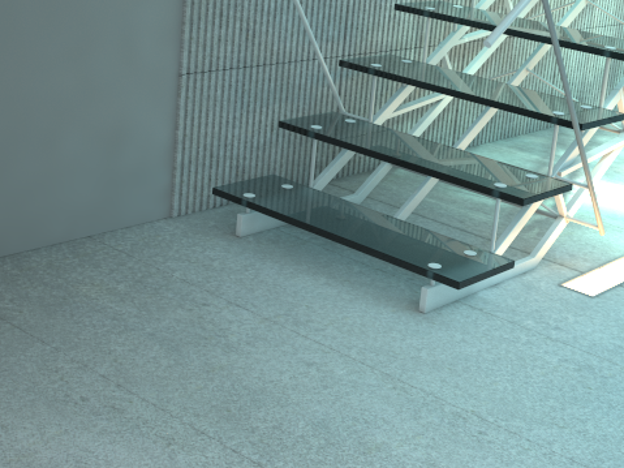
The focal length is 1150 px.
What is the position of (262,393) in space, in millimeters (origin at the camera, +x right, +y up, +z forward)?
(-94, -308, 2312)

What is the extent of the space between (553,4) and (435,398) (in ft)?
8.10

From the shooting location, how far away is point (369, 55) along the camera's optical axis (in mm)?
3658

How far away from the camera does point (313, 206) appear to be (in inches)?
121

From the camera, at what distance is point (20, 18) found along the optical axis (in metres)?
2.70

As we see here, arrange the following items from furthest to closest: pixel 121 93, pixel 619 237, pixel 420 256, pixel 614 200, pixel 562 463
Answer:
pixel 614 200 > pixel 619 237 > pixel 121 93 > pixel 420 256 > pixel 562 463

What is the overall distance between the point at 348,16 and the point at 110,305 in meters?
1.32

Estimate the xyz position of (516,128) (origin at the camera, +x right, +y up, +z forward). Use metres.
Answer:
(0.80, 0.41, 4.45)

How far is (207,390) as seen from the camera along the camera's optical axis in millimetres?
2308

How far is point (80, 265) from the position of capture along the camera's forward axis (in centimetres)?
286

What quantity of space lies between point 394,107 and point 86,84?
0.98 meters

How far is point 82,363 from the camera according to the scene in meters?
2.38

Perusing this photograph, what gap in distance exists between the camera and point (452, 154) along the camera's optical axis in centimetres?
309

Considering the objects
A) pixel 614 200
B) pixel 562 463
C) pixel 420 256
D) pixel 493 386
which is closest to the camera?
pixel 562 463

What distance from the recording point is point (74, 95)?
2883 millimetres

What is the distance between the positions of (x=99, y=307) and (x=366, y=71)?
3.68 feet

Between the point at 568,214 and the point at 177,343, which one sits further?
the point at 568,214

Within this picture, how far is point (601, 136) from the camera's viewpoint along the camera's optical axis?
15.0 ft

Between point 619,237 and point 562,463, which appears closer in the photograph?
point 562,463

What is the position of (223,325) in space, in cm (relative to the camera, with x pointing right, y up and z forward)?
(-19, -20, 260)

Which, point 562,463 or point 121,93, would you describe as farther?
point 121,93

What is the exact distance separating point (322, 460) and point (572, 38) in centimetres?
161

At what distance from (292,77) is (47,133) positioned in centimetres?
83
